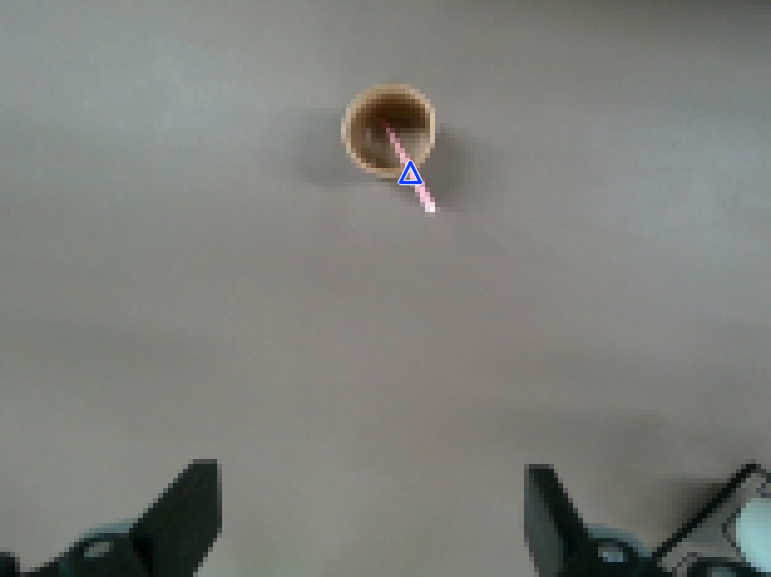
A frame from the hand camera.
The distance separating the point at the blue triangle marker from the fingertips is 34.2 cm.
